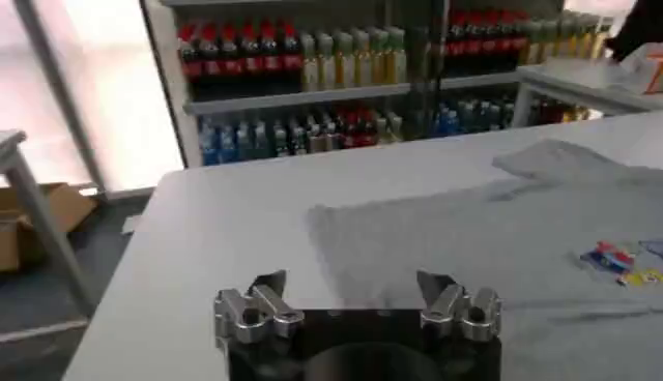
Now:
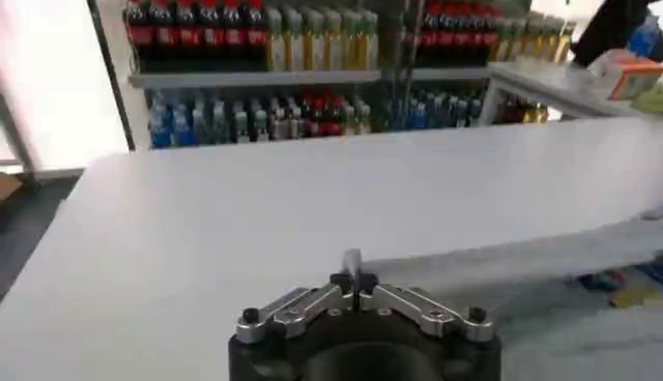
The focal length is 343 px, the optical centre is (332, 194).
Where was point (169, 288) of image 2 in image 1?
[227, 272]
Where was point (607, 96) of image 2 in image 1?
[643, 91]
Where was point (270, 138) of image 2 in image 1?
[307, 152]
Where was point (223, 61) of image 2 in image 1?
[263, 85]
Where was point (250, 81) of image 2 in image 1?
[287, 101]
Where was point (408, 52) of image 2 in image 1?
[435, 63]
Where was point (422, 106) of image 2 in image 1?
[453, 113]
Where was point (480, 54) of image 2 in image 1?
[509, 58]
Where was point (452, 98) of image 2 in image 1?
[483, 104]
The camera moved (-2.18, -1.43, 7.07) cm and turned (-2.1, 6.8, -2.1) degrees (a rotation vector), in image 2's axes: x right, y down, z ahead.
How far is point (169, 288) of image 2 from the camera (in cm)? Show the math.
In image 1: (227, 272)
Lens distortion: small
Corrected for the turn = (227, 272) rotated by (2.1, -6.8, 2.1) degrees = (179, 257)
Disparity in y = 257 - 288 = -31 px
Pixels from centre = 257 - 194 = 63 px
Depth = (focal length * move down - pixels from centre * move ahead) / disparity = (343 * (-1.43) - 63 * 7.07) / (-31) = (-490.49 - 445.41) / (-31) = -935.9 / (-31) = 30.2 cm
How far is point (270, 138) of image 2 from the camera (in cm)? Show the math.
In image 1: (307, 152)
Lens distortion: small
Corrected for the turn = (307, 152) rotated by (2.1, -6.8, 2.1) degrees = (267, 137)
Disparity in x = 267 - 270 = -3 px, too small to triangulate
Estimated depth ≈ 136.5 cm
